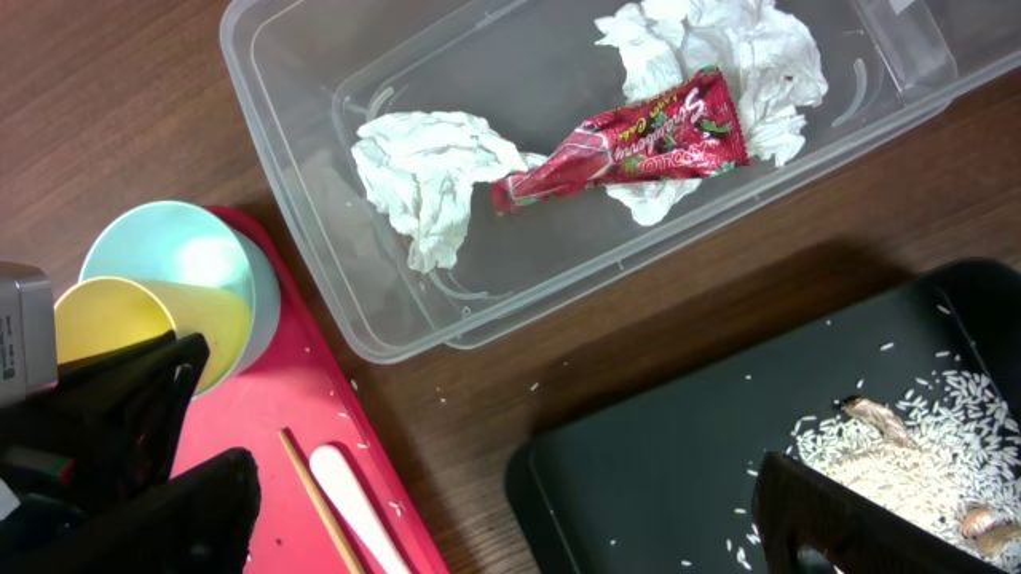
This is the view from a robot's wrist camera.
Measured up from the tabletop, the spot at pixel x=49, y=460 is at 166 mm.
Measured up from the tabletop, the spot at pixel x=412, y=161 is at 28 mm.
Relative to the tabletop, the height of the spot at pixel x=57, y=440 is 160 mm.
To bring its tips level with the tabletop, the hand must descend 216 mm.
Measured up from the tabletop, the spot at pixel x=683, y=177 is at 29 mm.
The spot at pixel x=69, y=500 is 169 mm above the tabletop.
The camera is 311 mm above the tabletop.
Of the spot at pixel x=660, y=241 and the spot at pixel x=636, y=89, the spot at pixel x=660, y=241 is lower.
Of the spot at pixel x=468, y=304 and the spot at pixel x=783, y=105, the spot at pixel x=783, y=105 is higher.
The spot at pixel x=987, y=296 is 18 mm above the tabletop.
